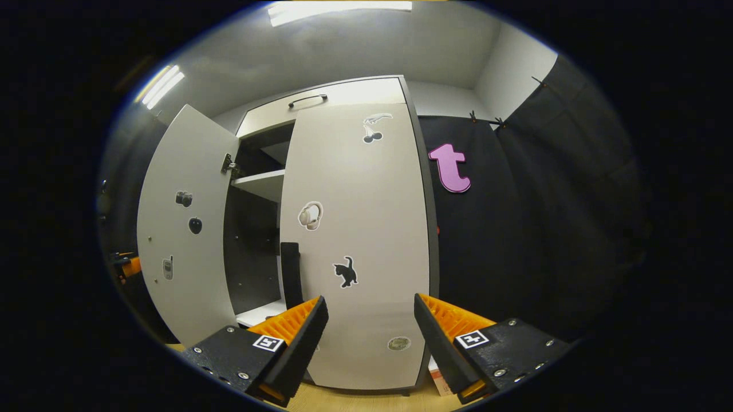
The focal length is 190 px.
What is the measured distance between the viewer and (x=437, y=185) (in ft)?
2.293

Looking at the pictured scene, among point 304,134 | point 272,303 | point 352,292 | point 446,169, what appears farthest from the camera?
point 446,169

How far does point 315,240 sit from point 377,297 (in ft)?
0.483

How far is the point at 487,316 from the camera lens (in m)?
0.532

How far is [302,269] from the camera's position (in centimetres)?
28.3

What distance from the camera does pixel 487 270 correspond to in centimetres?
58.8

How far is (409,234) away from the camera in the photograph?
0.278 meters

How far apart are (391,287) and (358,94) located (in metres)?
0.484

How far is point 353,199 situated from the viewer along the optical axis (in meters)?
0.299

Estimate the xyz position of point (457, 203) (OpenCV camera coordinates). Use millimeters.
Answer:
(364, -32, 671)

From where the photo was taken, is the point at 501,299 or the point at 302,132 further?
the point at 501,299

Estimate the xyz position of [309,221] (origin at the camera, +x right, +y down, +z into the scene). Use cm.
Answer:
(-9.9, 2.1, 29.9)

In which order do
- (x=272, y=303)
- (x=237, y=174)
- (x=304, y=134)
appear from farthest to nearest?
(x=272, y=303), (x=237, y=174), (x=304, y=134)

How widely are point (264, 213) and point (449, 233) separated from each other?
0.687 metres

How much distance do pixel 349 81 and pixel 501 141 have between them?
81.3 cm

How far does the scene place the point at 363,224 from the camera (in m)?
0.289

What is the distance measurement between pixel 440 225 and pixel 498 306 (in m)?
0.525

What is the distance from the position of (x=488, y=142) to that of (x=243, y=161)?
1.037 meters

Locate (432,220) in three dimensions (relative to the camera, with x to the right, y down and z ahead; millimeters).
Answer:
(104, 17, 281)

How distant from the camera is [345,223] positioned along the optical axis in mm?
292

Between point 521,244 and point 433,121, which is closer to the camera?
point 521,244

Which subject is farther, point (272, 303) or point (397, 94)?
point (272, 303)

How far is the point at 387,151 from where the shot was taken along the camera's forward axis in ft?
1.019
